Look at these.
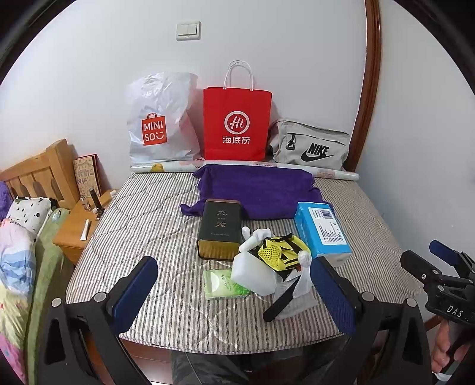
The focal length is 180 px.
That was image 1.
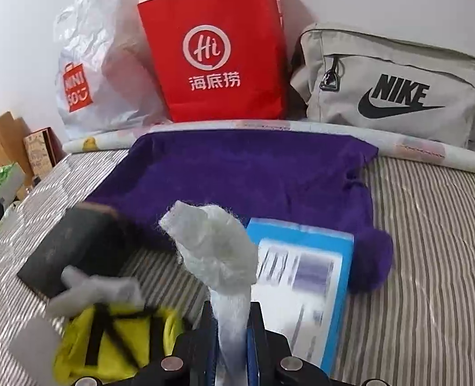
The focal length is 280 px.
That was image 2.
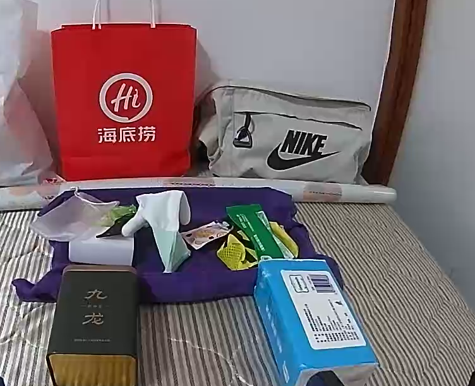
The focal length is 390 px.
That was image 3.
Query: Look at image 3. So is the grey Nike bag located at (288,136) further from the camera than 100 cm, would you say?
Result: no
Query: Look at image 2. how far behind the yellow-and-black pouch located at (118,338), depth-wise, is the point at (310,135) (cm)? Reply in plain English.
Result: The gap is 21.0 cm.
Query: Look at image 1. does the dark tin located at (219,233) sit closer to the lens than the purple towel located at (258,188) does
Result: yes
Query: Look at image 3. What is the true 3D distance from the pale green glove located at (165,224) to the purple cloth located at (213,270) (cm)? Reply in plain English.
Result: ~8.6 cm
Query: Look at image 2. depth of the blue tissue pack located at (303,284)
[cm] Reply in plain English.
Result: Approximately 17.3 cm.
